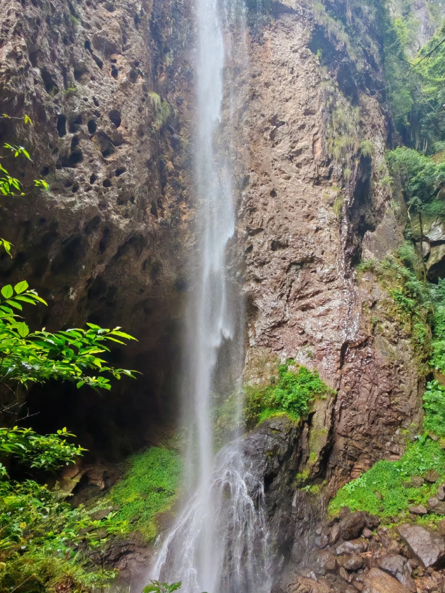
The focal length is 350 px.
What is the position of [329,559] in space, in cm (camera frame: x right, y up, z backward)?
(200, -492, -653)

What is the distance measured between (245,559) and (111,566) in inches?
105

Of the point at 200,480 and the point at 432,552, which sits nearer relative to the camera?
the point at 432,552

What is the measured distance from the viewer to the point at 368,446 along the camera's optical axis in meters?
8.37

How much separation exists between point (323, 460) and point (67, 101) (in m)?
10.2

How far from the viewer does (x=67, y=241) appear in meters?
8.13

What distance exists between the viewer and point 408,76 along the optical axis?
1573 cm

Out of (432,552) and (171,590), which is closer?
(171,590)

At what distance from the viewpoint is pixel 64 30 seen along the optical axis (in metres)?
8.36

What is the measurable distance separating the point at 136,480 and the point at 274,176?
10192mm

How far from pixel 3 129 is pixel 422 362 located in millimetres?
10838

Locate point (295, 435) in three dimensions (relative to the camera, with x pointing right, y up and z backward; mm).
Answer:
(1744, -3307, -8344)

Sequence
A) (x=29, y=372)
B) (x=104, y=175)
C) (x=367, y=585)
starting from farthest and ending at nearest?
1. (x=104, y=175)
2. (x=367, y=585)
3. (x=29, y=372)

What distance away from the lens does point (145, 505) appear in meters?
8.54

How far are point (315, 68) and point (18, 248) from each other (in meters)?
12.3

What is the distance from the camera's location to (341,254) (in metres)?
10.4

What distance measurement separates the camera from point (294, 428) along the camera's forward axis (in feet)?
27.7

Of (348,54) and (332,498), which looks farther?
(348,54)

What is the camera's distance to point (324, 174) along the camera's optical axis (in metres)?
11.4

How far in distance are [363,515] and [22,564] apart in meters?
7.00

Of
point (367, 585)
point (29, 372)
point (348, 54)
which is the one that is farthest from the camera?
point (348, 54)

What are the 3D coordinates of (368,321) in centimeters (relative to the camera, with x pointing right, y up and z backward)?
(404, -68, -965)

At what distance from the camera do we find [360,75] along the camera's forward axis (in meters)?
14.7
